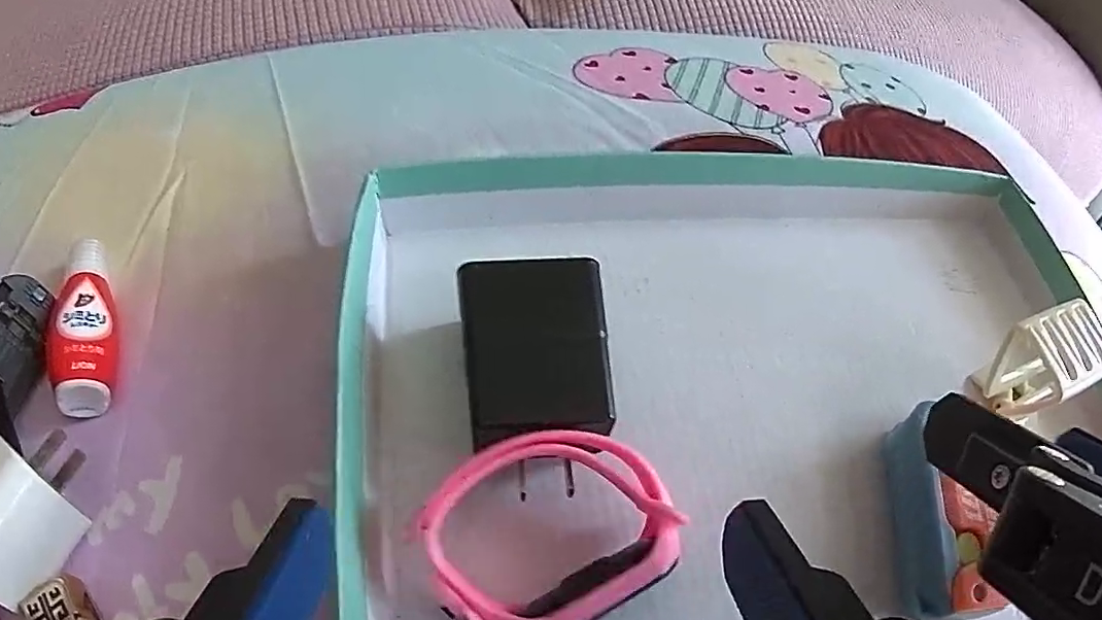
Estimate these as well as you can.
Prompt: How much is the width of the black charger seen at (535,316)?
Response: The black charger seen at (535,316) is approximately 38 millimeters in width.

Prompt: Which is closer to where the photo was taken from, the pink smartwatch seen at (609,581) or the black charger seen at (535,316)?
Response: Checking the pink smartwatch seen at (609,581) against the black charger seen at (535,316), the one with less depth is the pink smartwatch.

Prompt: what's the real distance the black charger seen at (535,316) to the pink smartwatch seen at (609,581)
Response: The direct distance between the black charger seen at (535,316) and the pink smartwatch seen at (609,581) works out to 73 millimeters.

